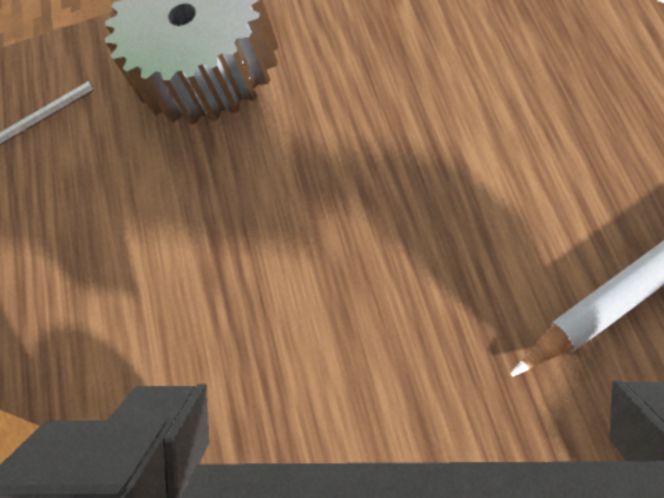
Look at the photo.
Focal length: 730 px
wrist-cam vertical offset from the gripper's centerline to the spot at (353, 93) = Up by 0.071 m
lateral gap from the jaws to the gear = Left by 0.061 m
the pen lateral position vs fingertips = Right by 0.065 m
